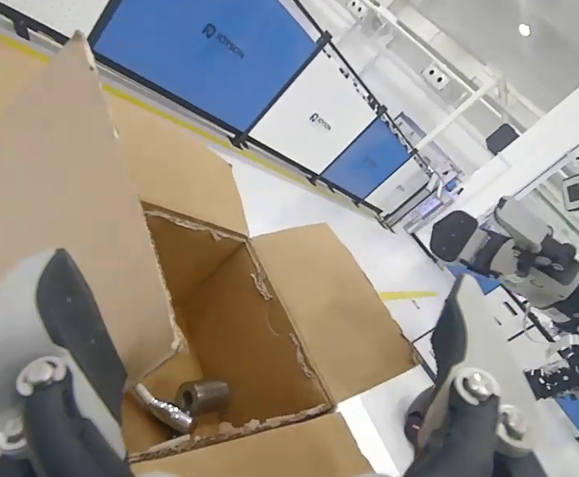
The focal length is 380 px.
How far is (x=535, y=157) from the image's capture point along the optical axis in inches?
243.45

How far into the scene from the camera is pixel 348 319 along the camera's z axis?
44.4cm

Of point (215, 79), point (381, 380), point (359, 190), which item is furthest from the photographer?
point (359, 190)

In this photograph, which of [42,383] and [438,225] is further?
[438,225]

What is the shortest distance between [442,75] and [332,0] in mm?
2584

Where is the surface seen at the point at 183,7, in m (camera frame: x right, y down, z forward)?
(-0.624, -1.365, 2.234)

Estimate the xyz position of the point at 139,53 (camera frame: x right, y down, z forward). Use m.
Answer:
(-0.919, -1.135, 2.295)

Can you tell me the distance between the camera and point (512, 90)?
7333 mm

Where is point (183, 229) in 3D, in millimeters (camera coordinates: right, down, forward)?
(-118, -10, 420)

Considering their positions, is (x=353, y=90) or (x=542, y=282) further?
(x=353, y=90)

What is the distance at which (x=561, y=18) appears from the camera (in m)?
6.735

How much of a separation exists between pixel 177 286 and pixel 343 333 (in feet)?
0.745

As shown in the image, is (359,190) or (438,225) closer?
(438,225)

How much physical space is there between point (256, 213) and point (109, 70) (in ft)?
4.223

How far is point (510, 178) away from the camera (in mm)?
6318

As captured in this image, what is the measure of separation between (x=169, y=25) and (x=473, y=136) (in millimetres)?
6565

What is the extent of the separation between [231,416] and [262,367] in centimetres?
7.9

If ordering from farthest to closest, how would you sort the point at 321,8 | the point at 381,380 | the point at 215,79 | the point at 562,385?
the point at 321,8 > the point at 215,79 > the point at 562,385 > the point at 381,380

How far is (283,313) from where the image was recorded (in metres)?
0.431

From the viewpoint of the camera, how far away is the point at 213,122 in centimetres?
301.6

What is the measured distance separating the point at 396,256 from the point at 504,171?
2.765 meters

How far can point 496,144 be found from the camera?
267.93 inches

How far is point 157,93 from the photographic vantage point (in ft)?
8.445
